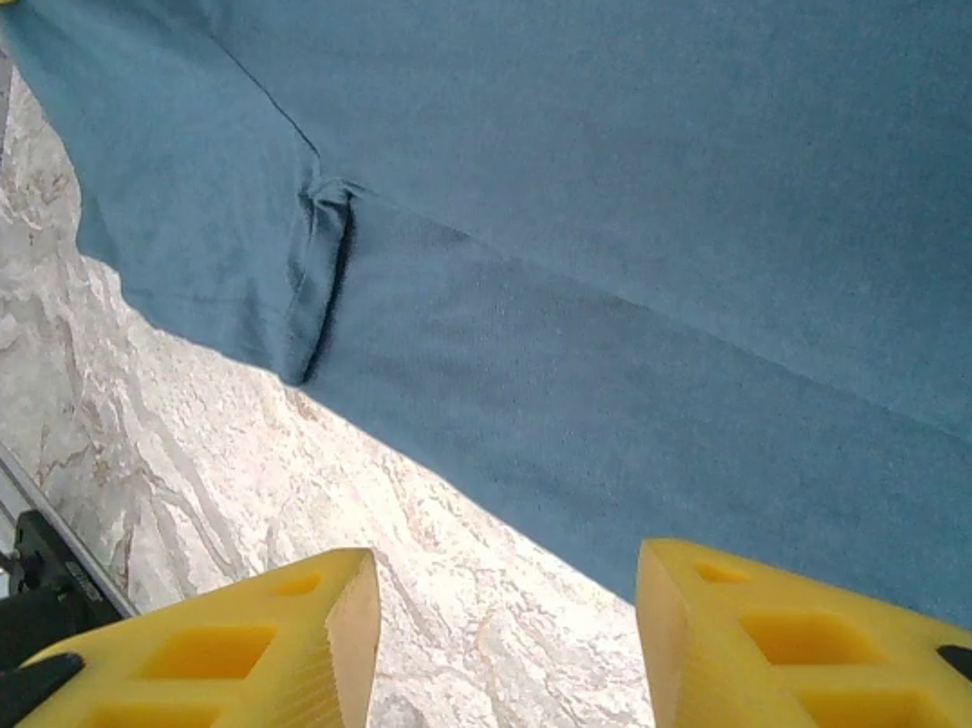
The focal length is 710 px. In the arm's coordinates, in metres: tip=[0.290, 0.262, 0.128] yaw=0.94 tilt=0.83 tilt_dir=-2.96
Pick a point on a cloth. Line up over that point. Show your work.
Cloth: at (651, 199)
Going straight down, the gripper lands at: (777, 472)
Gap right in the image ≈ -0.030 m
Gap up in the image ≈ 0.076 m
Image right, in the arm's axes = (cos(yaw), sin(yaw)) = (cos(0.94), sin(0.94)) = (0.590, 0.808)
Image up, in the arm's axes = (-sin(yaw), cos(yaw)) = (-0.808, 0.590)
Move = gap right × image right + gap up × image up = -0.030 × (0.590, 0.808) + 0.076 × (-0.808, 0.590) = (-0.079, 0.021) m
Target = tip + move = (0.290, 0.262) + (-0.079, 0.021) = (0.211, 0.283) m
Distance to move = √((-0.079)² + 0.021²) = 0.082 m
Lined up before moving (within 0.02 m)? 0.082 ≥ 0.02, so no
